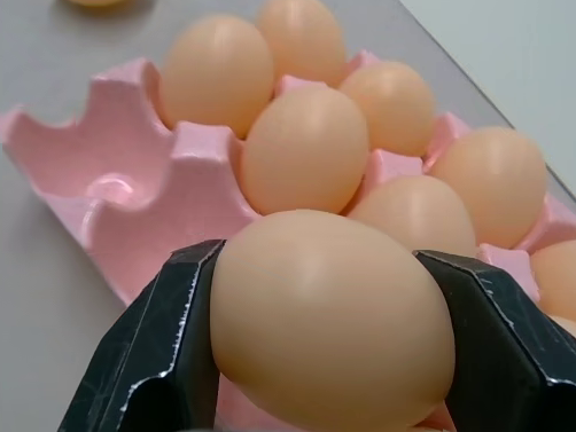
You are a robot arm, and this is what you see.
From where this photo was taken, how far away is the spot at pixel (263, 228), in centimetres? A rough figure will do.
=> 9 cm
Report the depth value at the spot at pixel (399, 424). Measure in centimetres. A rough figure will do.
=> 8 cm
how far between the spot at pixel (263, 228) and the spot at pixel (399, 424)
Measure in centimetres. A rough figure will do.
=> 4 cm
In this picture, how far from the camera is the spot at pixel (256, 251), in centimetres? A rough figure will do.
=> 8 cm
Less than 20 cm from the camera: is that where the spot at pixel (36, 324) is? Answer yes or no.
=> Yes
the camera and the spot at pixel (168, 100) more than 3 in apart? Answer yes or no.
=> Yes
